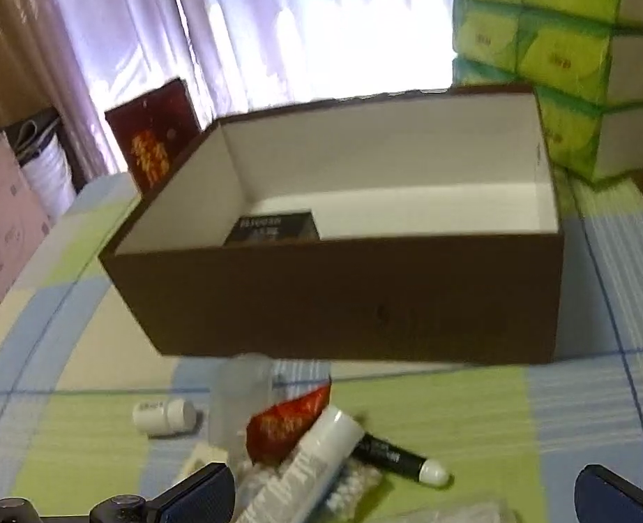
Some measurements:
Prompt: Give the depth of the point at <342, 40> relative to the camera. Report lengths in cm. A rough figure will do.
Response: 137

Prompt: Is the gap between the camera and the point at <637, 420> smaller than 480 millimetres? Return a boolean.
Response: True

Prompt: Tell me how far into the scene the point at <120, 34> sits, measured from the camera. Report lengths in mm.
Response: 1389

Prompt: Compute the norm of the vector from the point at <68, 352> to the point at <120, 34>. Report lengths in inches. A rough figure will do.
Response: 49

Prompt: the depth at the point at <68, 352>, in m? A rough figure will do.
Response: 0.49

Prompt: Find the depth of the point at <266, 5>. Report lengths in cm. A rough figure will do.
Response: 135

